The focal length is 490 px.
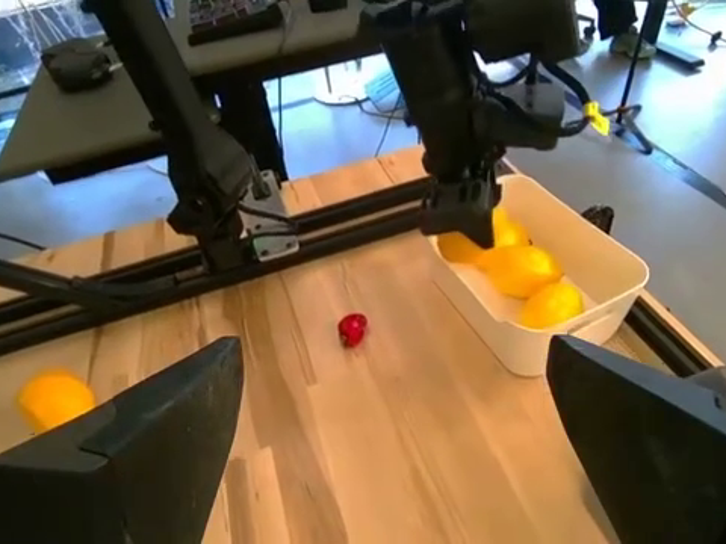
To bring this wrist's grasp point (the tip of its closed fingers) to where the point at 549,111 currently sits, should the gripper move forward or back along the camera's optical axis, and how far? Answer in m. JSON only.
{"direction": "forward", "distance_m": 0.250}

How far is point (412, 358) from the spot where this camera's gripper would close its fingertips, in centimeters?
38.3

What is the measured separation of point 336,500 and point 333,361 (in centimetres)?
13.7

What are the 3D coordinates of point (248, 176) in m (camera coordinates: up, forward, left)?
(0.104, 0.527, 0.123)

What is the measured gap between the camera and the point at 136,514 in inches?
2.48

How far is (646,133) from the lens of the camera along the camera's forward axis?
7.341 ft

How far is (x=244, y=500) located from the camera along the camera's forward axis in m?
0.40

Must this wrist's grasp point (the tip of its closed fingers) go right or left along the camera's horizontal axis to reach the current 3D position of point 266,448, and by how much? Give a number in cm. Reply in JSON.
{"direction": "left", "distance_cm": 9.5}

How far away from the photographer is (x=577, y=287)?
487mm

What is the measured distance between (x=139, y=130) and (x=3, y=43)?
274.4cm

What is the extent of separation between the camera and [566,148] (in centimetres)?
223.0

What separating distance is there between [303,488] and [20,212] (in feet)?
8.20

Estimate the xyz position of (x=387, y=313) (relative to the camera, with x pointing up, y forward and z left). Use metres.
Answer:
(-0.045, 0.530, -0.027)

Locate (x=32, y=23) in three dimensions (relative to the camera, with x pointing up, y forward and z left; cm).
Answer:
(138.1, 267.2, 183.5)

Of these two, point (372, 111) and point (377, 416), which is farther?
point (372, 111)

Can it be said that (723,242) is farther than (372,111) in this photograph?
No

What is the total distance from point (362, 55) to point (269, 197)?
30.9 centimetres

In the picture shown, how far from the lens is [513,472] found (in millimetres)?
394

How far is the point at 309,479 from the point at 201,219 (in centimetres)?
28.1

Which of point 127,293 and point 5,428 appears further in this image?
point 127,293

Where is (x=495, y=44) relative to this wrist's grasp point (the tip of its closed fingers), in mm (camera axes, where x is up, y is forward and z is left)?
(168, 212, -77)

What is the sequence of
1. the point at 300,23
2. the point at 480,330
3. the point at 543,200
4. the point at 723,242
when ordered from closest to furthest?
the point at 480,330, the point at 543,200, the point at 300,23, the point at 723,242

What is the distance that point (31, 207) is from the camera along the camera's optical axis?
7.581 feet

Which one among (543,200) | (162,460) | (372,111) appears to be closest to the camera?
(162,460)

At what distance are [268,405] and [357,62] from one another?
294.6 cm

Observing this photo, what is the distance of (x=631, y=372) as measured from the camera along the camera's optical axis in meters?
0.09

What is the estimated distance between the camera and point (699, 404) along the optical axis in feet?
0.24
